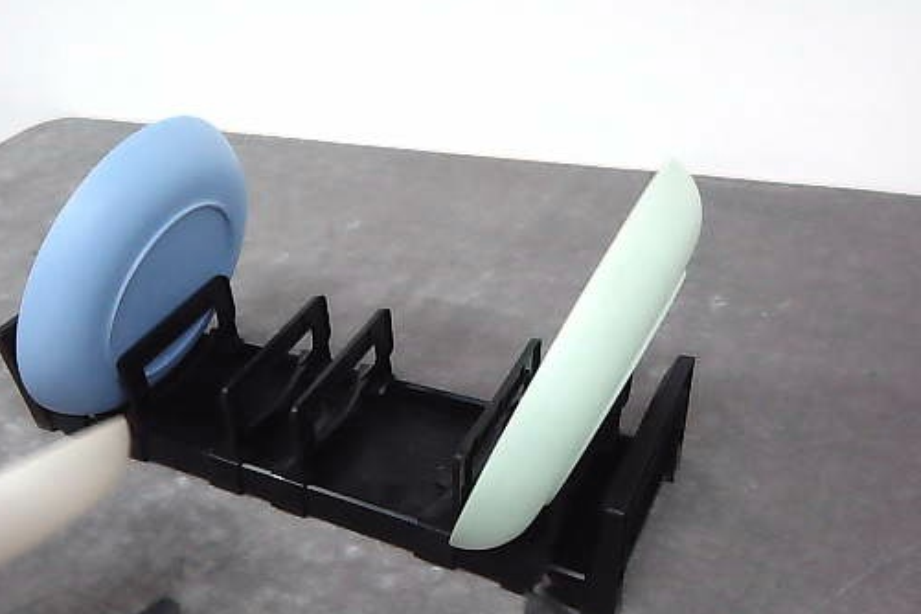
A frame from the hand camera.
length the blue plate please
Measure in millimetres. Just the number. 172
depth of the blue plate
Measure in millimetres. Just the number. 436
